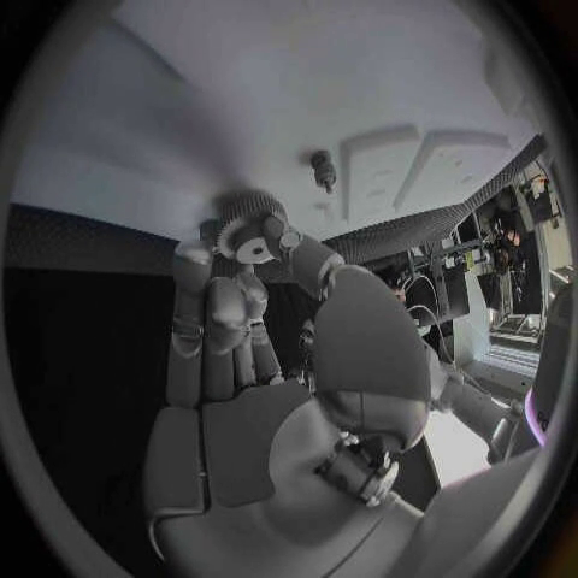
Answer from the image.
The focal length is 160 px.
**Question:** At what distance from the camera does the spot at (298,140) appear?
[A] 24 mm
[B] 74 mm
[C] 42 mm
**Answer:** [B]

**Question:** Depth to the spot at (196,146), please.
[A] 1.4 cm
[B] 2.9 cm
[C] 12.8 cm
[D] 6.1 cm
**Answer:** [D]

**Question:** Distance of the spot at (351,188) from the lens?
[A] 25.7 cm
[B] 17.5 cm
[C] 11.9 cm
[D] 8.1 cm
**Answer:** [C]

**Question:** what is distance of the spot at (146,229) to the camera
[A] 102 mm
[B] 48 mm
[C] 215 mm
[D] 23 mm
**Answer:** [A]

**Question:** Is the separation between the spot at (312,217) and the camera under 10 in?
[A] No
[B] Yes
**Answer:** [B]

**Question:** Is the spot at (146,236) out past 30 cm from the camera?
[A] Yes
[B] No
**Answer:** [B]

